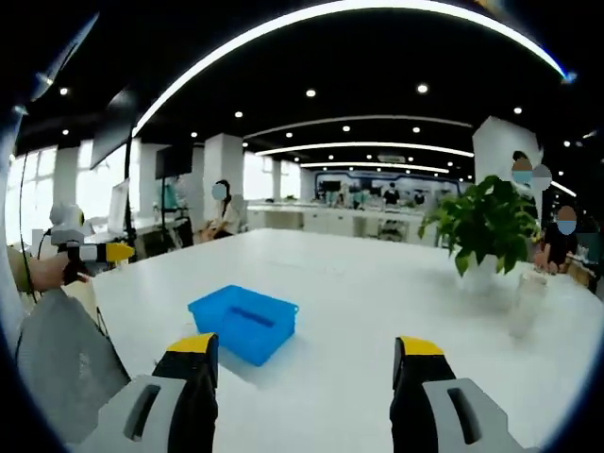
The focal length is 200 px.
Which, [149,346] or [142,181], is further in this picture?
[142,181]

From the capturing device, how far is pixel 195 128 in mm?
2987

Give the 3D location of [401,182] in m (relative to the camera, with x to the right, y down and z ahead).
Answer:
(2.646, -1.618, 4.776)

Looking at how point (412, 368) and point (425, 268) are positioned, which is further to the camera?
point (425, 268)

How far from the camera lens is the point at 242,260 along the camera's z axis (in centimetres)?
100.2

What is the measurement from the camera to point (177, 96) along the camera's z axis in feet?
6.373

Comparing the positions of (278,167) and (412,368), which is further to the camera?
(278,167)

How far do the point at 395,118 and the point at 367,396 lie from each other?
3.894 m

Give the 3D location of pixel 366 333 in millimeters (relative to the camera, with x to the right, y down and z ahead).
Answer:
(127, 186, 361)

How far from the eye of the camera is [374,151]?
4631 millimetres

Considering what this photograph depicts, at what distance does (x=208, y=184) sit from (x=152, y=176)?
143.5cm

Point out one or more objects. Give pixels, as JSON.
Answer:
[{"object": "clear cup", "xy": [527, 303]}, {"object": "potted plant", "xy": [486, 226]}]

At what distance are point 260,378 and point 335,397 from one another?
0.116m

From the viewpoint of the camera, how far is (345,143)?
426.5 centimetres

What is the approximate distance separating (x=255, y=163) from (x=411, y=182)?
4.361 metres

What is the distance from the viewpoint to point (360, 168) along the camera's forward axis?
5.043 meters

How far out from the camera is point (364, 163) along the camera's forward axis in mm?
4920

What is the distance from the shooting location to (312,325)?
1.338 ft
